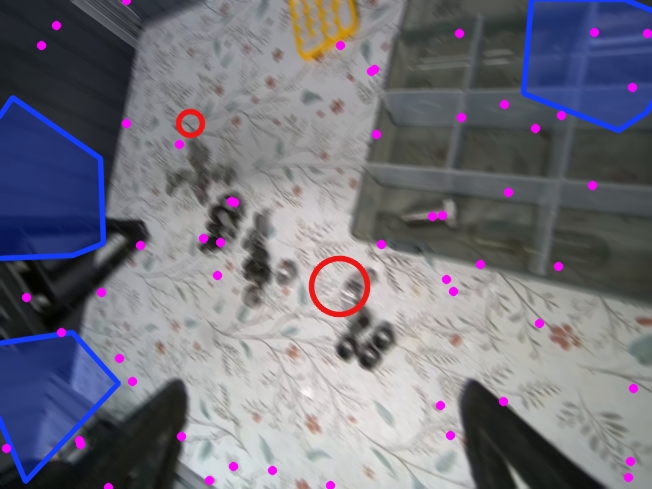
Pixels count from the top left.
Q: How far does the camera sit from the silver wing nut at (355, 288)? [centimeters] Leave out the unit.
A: 28.9
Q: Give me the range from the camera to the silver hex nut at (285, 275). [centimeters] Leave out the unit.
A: 34.1
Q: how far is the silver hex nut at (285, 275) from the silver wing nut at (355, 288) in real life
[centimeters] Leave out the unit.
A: 9.7
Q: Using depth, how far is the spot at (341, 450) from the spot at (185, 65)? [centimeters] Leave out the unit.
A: 61.5
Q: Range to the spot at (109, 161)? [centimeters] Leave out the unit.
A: 62.3
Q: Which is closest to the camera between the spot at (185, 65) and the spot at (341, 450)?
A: spot at (341, 450)
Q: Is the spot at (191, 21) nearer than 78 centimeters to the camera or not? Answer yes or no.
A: yes
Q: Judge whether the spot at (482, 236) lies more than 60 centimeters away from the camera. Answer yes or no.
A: no
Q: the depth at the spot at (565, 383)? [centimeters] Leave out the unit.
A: 21.9
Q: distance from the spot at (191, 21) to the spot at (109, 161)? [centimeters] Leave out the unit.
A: 34.8
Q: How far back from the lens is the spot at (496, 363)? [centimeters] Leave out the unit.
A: 24.0
